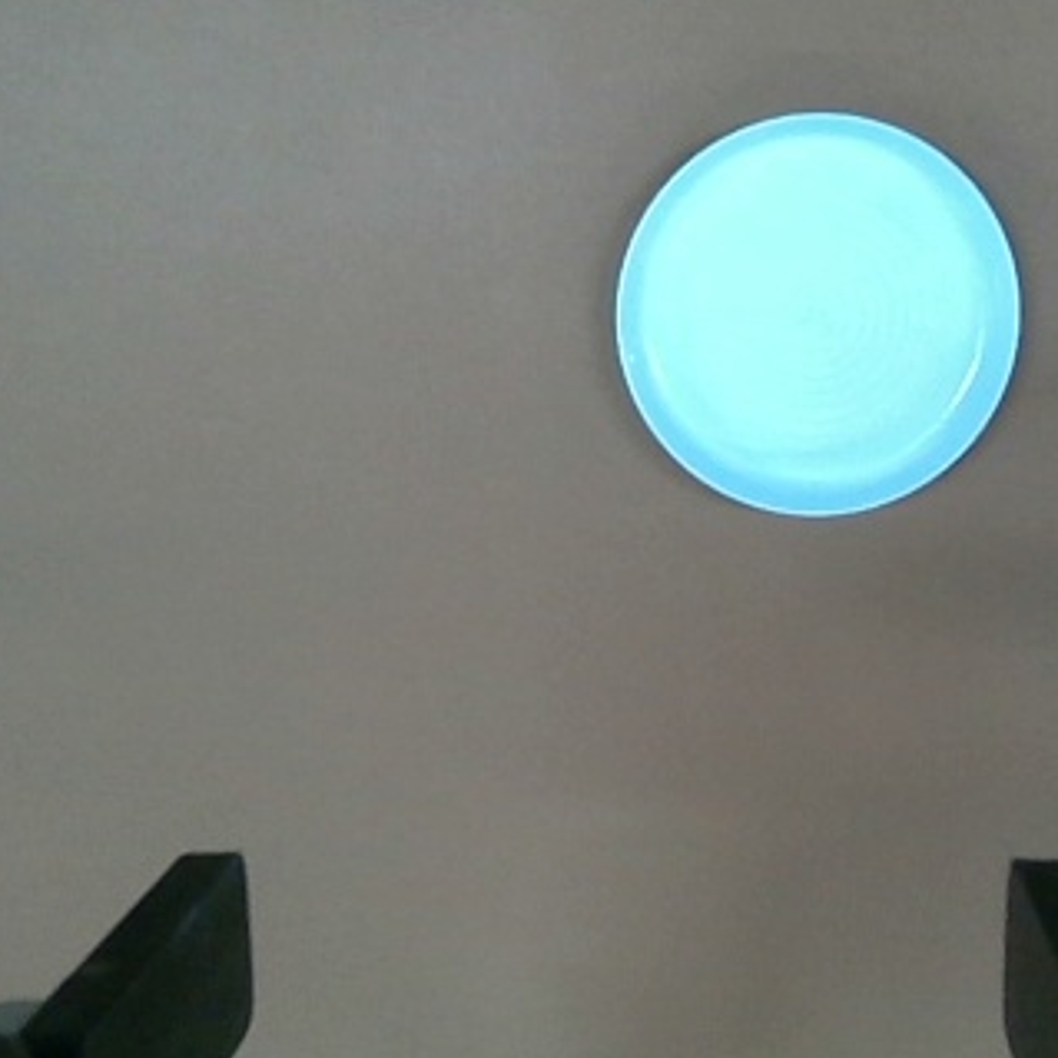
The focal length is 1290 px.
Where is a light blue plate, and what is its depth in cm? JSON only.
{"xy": [817, 300], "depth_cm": 60.5}
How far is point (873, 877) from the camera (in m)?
0.661
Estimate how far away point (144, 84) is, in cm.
60.2
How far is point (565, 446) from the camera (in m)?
0.626
